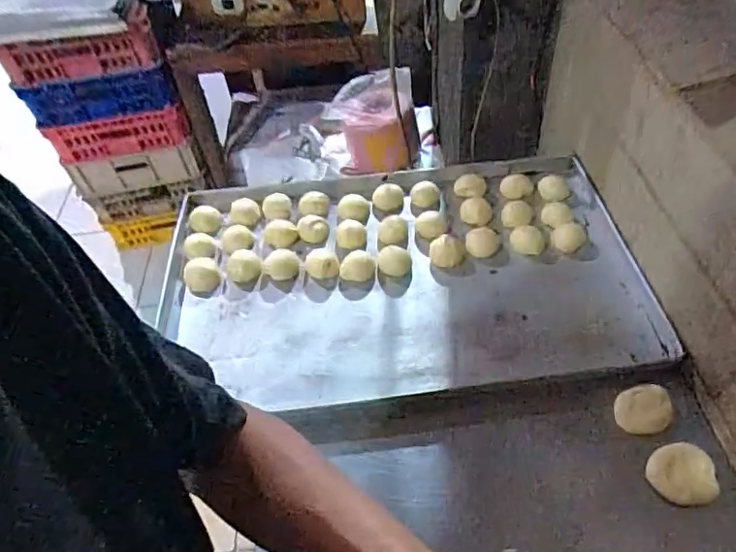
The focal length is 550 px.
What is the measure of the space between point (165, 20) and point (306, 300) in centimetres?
132.6

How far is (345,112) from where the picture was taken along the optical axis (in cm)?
132.1

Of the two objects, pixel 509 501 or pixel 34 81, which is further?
pixel 34 81

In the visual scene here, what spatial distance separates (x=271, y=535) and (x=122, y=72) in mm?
1652

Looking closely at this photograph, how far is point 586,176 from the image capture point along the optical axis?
3.163ft

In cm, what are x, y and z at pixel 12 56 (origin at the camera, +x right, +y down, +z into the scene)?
(-101.2, -62.6, 166.8)

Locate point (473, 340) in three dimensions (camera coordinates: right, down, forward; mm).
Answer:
(151, 91, 773)

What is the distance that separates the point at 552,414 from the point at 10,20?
1.728 m

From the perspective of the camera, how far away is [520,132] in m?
1.531

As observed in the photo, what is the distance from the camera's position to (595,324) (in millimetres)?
776

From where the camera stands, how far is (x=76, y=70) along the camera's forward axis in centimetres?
167.6

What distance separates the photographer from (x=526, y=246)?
880 mm

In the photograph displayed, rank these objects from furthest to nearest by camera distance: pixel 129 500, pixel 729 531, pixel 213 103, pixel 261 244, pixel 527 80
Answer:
pixel 213 103 > pixel 527 80 > pixel 261 244 > pixel 729 531 > pixel 129 500

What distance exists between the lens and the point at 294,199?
0.990 metres

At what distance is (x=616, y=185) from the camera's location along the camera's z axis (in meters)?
0.877

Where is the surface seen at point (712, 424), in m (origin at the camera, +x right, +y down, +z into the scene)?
(0.417, 0.180, 0.635)

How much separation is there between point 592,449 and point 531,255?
321 mm

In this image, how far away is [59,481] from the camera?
0.801 ft

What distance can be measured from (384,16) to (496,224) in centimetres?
158.6

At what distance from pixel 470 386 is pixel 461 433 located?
2.34 inches

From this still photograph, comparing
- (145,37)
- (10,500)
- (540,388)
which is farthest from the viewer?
(145,37)

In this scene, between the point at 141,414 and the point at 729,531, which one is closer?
the point at 141,414

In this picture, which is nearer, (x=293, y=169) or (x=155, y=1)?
(x=293, y=169)
